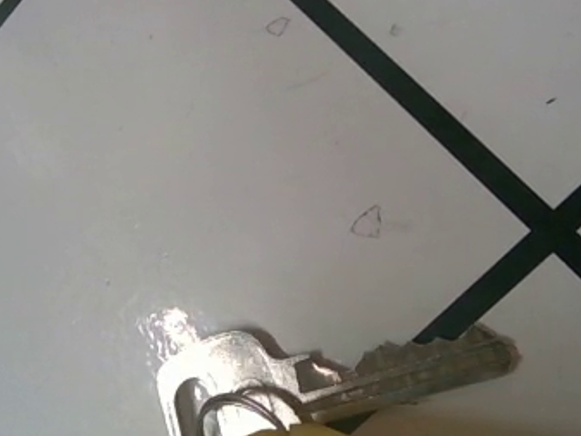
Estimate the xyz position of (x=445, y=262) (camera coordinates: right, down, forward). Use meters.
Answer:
(0.022, 0.006, 0.095)

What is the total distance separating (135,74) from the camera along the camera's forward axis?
11.8cm

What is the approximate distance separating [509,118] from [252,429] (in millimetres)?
59

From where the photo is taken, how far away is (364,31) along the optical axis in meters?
0.103

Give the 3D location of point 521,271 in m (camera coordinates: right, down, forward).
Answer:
(0.031, 0.007, 0.092)

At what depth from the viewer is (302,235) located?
0.339ft

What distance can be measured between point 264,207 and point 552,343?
1.79 inches

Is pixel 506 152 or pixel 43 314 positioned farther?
pixel 43 314

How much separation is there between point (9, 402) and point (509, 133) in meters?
0.096

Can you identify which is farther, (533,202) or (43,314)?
(43,314)

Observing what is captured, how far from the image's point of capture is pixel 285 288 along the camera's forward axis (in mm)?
104

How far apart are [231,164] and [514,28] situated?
0.046 meters

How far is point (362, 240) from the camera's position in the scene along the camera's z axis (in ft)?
0.328

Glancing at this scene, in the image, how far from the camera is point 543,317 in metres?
0.090

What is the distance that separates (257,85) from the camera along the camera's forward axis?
10.9 cm

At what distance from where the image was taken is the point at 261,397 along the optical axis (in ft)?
0.339

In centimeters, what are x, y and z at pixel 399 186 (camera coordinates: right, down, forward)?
(1.6, -0.4, 9.9)

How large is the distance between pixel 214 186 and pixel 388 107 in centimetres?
3.0

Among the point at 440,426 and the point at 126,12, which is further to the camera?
the point at 126,12

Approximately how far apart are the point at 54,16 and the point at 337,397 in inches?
3.38

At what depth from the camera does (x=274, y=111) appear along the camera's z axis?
10.7 cm
